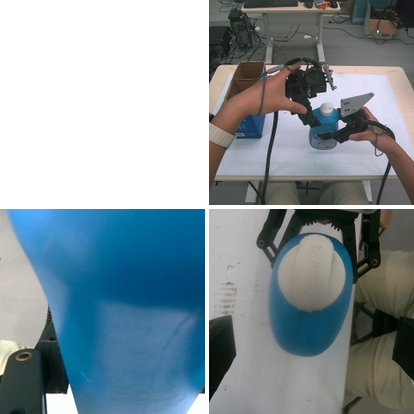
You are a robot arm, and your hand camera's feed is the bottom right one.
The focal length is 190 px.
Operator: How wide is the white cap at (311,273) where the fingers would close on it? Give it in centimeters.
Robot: 3.4 cm
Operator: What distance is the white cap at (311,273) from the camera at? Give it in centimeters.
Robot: 8.9 cm
